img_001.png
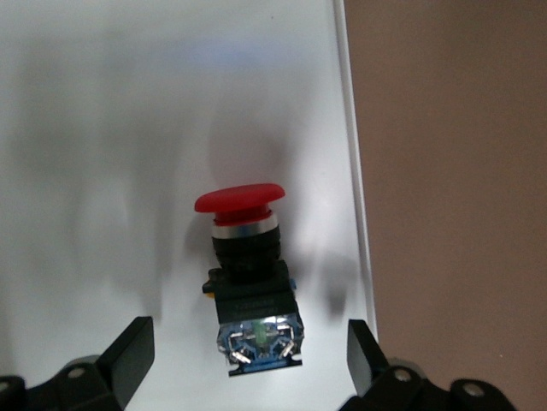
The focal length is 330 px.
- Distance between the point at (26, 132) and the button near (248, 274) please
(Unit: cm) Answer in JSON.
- {"estimate_cm": 12.9}
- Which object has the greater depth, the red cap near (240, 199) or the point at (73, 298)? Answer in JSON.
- {"estimate": "point at (73, 298)"}
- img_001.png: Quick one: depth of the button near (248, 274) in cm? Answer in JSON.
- {"estimate_cm": 14.3}
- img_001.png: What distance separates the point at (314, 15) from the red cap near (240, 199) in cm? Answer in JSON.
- {"estimate_cm": 9.8}
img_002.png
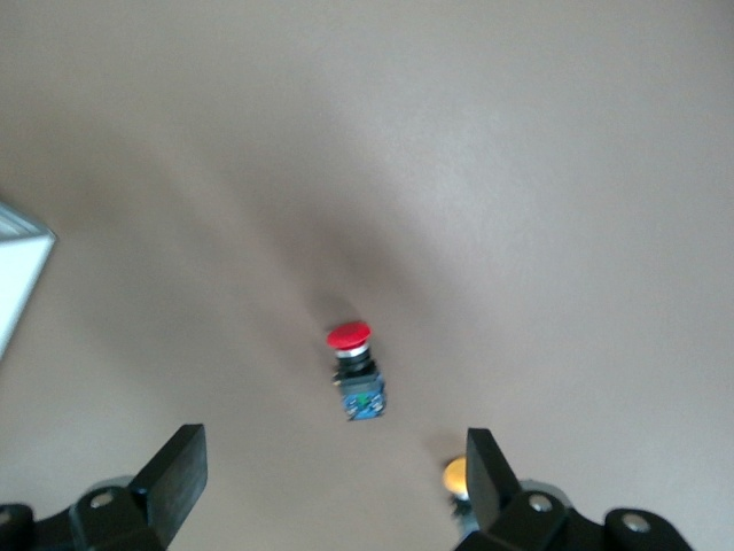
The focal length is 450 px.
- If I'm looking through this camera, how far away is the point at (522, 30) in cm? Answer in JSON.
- {"estimate_cm": 33.5}
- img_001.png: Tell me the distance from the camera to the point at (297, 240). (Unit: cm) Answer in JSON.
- {"estimate_cm": 17.2}
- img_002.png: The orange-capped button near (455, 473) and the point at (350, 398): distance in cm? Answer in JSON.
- {"estimate_cm": 12.1}
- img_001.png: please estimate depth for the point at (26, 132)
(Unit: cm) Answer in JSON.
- {"estimate_cm": 16.0}
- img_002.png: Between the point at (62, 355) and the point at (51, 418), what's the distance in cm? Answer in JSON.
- {"estimate_cm": 7.1}
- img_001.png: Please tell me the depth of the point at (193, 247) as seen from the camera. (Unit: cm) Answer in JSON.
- {"estimate_cm": 17.0}
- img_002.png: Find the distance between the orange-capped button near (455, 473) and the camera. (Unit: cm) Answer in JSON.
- {"estimate_cm": 40.0}
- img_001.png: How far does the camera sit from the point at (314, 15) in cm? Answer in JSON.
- {"estimate_cm": 16.0}
